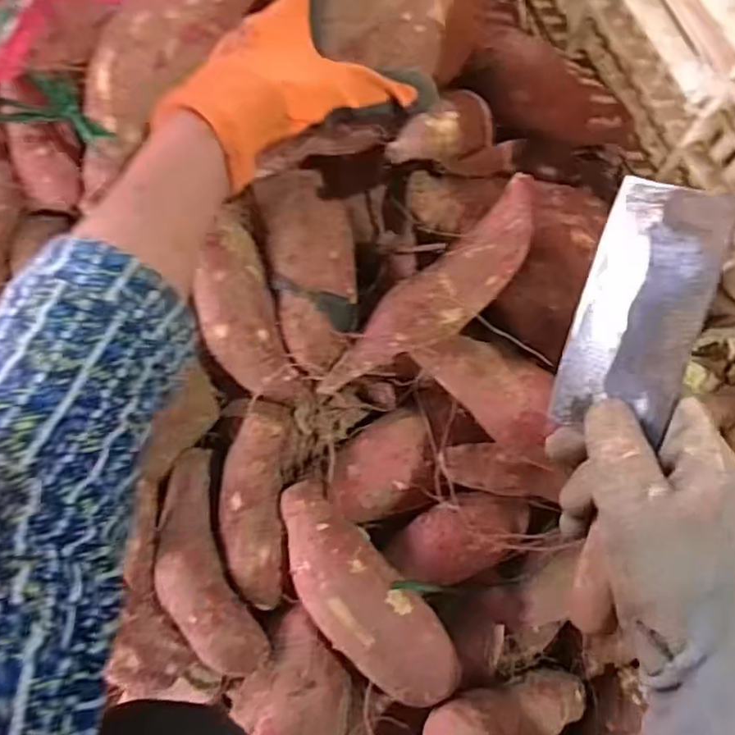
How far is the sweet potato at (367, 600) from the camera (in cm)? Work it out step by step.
Opposite edges: (280, 502), (449, 695)
Physical size ~ 16.0 cm
Size in pixels = sqrt((449 - 280)**2 + (695 - 502)**2) = 257 px
Focal length ~ 650 px
Depth = focal length * physical size / size in pixels = 650 * 16.0 / 257 = 40.5 cm
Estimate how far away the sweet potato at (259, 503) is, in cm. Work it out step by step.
Opposite edges: (264, 399), (251, 604)
Physical size ~ 13.3 cm
Size in pixels = sqrt((264 - 251)**2 + (604 - 399)**2) = 205 px
Depth = focal length * physical size / size in pixels = 650 * 13.3 / 205 = 42.2 cm
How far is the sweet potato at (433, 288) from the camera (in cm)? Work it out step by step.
Opposite edges: (319, 392), (533, 196)
Physical size ~ 17.6 cm
Size in pixels = sqrt((533 - 319)**2 + (392 - 196)**2) = 290 px
Depth = focal length * physical size / size in pixels = 650 * 17.6 / 290 = 39.4 cm
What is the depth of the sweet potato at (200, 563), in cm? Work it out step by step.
Opposite edges: (176, 460), (243, 678)
Physical size ~ 14.6 cm
Size in pixels = sqrt((243 - 176)**2 + (678 - 460)**2) = 228 px
Depth = focal length * physical size / size in pixels = 650 * 14.6 / 228 = 41.6 cm
